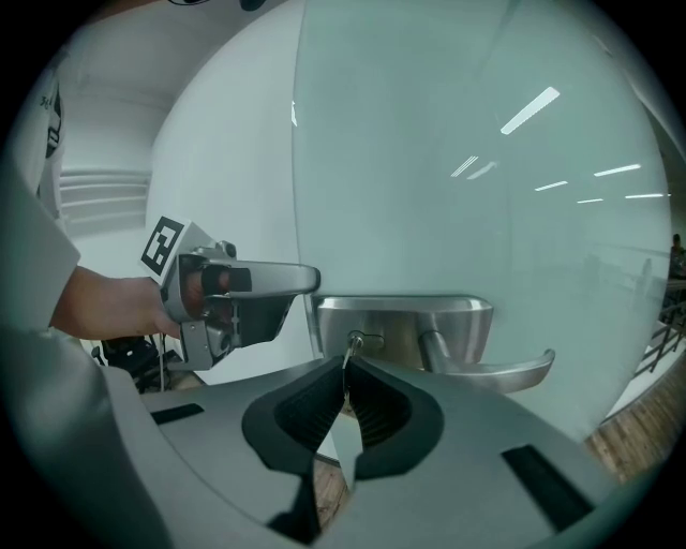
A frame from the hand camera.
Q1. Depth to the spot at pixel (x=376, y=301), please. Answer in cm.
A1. 14.3cm

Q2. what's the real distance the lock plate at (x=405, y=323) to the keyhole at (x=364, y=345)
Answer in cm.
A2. 4.5cm

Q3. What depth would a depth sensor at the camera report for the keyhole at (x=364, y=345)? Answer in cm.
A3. 14.7cm

